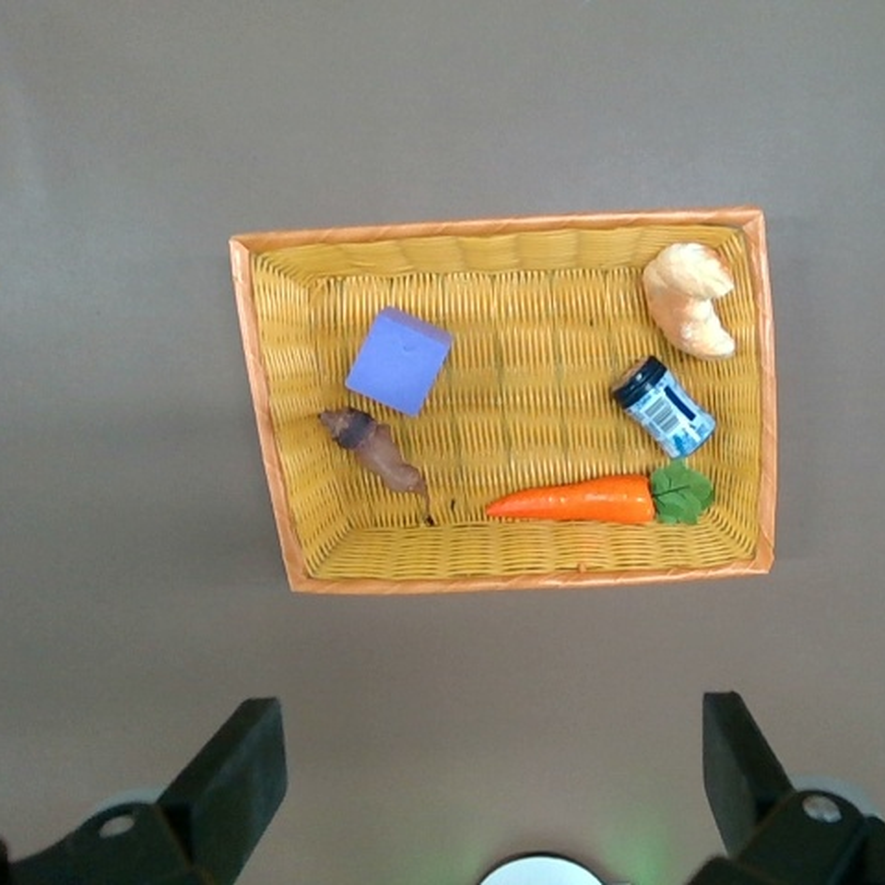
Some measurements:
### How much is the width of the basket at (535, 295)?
392 millimetres

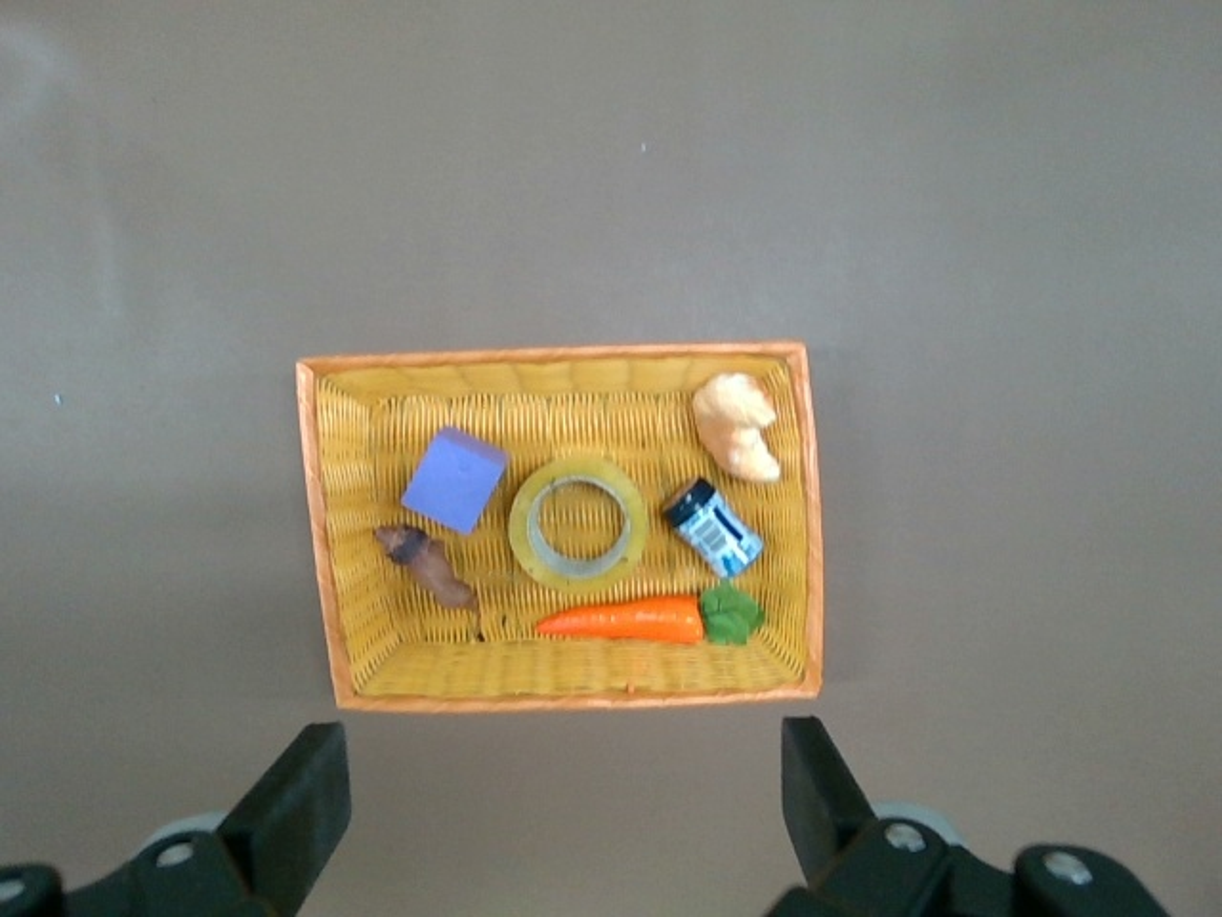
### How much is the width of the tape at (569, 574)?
114 millimetres

